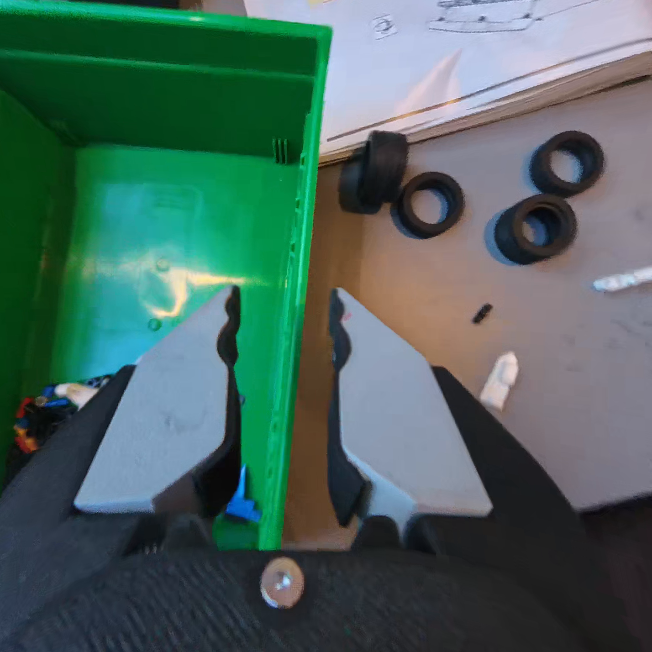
### What's the distance from my viewpoint to the point at <605, 576>?
Around 59 millimetres.

### What's the distance from my viewpoint to the point at <426, 131>?
Around 266 millimetres.

### What's the distance from my viewpoint to the point at <439, 212>?
Around 276 millimetres.

### What's the distance from my viewpoint to the point at <339, 160>?
Around 267 millimetres.

### What's the distance from my viewpoint to the point at <400, 471>?
Around 70 millimetres.

### What's the distance from my viewpoint to the point at <605, 24>?
Around 248 millimetres.

### Guess how far the point at <151, 152> is from the lens.
Around 258 millimetres.

